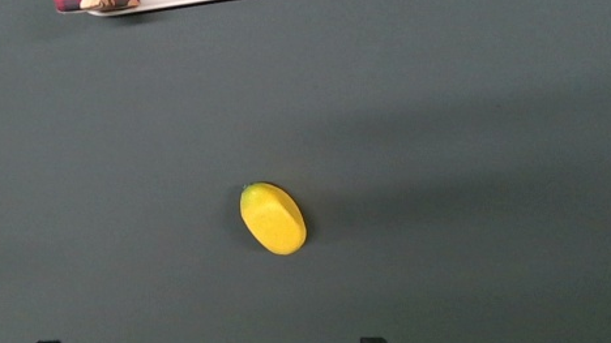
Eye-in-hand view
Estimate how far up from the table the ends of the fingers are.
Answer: The tips are 0.350 metres up.
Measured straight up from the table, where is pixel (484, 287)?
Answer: It's 0.000 metres up.
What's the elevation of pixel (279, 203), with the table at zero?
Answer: Its height is 0.035 metres.
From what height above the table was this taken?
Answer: The camera is at 0.482 metres.
